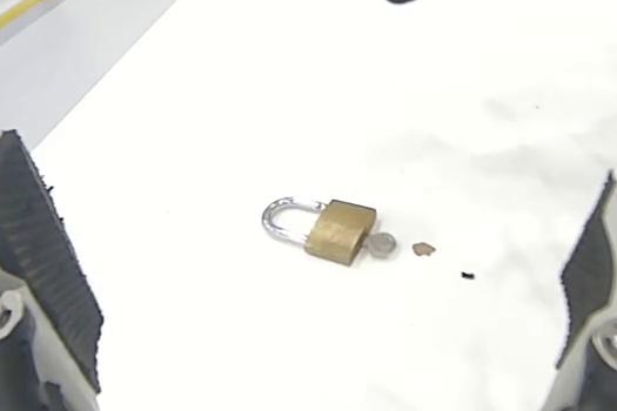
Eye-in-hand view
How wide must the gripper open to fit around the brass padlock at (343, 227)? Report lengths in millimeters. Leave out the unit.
42
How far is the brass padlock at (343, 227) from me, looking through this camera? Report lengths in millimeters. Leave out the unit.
361
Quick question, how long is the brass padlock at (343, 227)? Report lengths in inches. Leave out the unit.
3.8
